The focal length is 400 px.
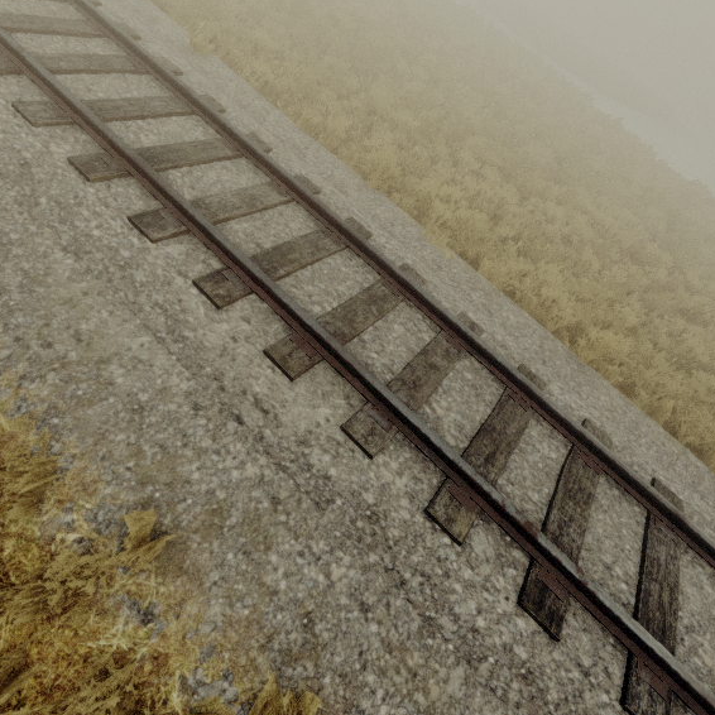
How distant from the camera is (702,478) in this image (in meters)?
5.31

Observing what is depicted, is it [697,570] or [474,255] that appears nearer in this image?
[697,570]

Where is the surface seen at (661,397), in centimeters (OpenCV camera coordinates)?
(525, 68, 677)

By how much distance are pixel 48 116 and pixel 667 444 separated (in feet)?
28.3

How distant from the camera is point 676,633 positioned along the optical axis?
3562mm

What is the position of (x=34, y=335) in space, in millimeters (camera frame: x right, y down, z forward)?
(-2527, -182, 3289)

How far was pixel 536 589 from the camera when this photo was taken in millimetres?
3331

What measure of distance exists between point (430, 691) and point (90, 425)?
120 inches

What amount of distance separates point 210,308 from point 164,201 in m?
1.45

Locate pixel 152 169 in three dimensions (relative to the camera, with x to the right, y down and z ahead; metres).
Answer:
(-2.17, -2.00, 4.30)

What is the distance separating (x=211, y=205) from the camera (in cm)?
459

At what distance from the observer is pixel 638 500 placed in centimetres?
432

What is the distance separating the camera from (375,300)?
467 cm

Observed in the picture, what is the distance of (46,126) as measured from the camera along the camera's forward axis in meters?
4.43

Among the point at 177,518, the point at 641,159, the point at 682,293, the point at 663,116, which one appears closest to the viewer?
the point at 177,518

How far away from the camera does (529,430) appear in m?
4.44

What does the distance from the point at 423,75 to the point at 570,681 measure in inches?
542

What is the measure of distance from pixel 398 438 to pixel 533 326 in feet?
11.1

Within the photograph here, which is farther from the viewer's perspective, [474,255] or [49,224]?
[474,255]

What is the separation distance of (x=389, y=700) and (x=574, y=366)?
15.3ft

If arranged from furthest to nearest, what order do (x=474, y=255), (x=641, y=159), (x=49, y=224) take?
1. (x=641, y=159)
2. (x=474, y=255)
3. (x=49, y=224)

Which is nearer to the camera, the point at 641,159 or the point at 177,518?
the point at 177,518

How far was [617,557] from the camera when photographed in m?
3.86
